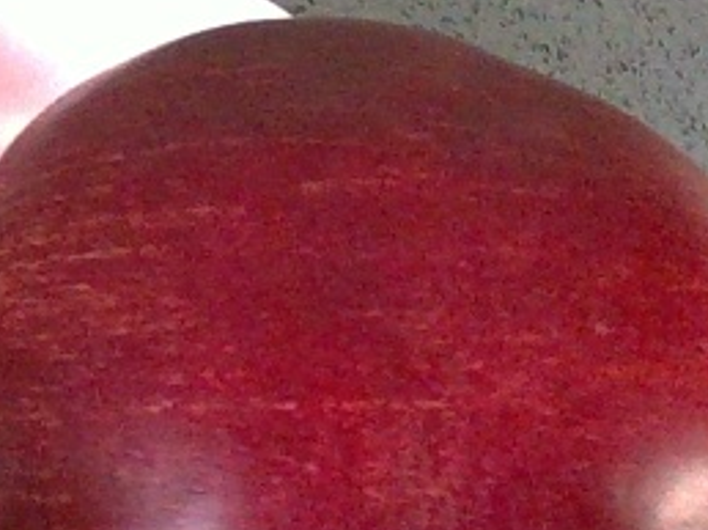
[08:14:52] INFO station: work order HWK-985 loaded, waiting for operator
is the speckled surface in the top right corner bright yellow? no, it's grey with dark specks.
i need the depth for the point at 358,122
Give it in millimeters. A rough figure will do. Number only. 79
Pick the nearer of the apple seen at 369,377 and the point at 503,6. apple seen at 369,377
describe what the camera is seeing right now a shiny, rounded fruit fills most of the view, deep red with thin paler streaks and a couple of bright reflections near the bottom. behind it there's a grey surface with dark specks at the top right, and a bright white and pinkish area at the top left.
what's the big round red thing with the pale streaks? a red apple
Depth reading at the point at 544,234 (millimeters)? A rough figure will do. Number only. 76
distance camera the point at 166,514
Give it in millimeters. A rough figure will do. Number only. 68
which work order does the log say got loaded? the log says work order HWK-985 was loaded.
